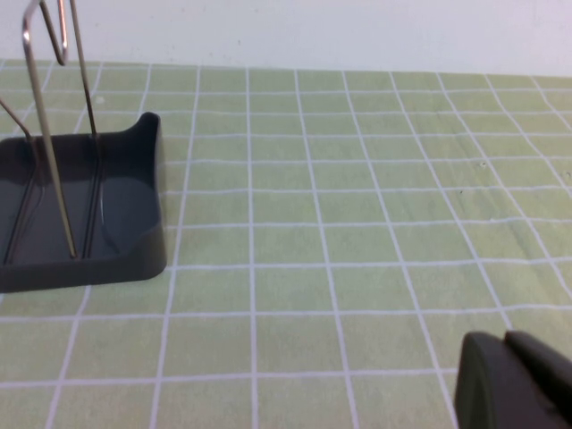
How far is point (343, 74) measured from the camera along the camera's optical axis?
21.75 inches

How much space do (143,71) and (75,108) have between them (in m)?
0.087

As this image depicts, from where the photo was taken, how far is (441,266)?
1.146ft

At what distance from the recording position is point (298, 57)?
55.2 centimetres

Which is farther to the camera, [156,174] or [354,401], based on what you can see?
[156,174]

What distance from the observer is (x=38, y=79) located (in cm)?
50.5

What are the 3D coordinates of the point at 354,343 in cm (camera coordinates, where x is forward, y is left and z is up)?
(29.9, -3.9, -6.5)

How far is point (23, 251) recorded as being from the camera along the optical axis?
1.133 feet

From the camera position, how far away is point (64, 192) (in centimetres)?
39.0

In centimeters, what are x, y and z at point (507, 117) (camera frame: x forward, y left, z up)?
(50.1, -20.4, 10.0)

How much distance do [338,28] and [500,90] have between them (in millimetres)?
171

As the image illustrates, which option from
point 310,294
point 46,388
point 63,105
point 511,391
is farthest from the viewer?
point 63,105

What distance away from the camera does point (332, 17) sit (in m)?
0.528

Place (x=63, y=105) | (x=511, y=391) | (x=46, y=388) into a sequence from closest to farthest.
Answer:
(x=511, y=391), (x=46, y=388), (x=63, y=105)

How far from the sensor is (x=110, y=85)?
51.4 cm

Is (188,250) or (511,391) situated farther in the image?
(188,250)

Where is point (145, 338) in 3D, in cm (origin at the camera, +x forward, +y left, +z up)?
(29.6, 7.5, -6.1)

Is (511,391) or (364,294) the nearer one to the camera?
(511,391)

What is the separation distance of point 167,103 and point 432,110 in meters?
0.243

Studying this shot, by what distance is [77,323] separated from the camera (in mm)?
301

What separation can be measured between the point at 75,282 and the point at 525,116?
413mm

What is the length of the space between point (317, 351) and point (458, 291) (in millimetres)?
100
